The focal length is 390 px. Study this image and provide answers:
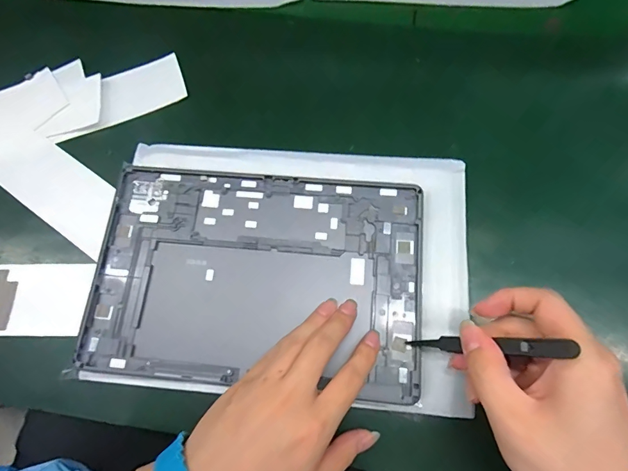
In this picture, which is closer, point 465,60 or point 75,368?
point 75,368

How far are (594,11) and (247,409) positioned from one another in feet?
1.549

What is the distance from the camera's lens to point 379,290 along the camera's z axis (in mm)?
301

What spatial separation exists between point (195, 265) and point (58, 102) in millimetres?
221

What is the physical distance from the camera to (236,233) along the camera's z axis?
0.320 meters

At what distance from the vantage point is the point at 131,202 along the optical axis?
1.089 ft

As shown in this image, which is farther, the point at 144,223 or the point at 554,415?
the point at 144,223

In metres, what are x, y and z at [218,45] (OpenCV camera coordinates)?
(-0.095, -0.190, 0.391)

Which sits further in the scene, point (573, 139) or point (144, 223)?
point (573, 139)

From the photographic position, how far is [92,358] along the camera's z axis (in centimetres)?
29.4

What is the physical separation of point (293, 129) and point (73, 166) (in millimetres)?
227

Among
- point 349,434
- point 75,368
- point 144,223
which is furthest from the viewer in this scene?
point 144,223

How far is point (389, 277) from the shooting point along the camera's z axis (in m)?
0.304

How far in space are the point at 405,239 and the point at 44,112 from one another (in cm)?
35.2

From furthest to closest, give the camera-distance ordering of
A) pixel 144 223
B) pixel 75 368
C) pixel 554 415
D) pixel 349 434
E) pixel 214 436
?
1. pixel 144 223
2. pixel 75 368
3. pixel 349 434
4. pixel 214 436
5. pixel 554 415

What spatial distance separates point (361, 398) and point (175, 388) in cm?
13.6

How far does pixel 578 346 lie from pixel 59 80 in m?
0.474

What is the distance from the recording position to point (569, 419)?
0.192 meters

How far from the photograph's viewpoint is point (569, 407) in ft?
0.635

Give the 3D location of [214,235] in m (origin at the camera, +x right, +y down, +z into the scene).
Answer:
(-0.082, 0.000, 0.322)

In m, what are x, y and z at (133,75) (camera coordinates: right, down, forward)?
(-0.176, -0.156, 0.381)

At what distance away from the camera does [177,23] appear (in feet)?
1.323

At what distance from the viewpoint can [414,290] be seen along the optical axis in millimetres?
300
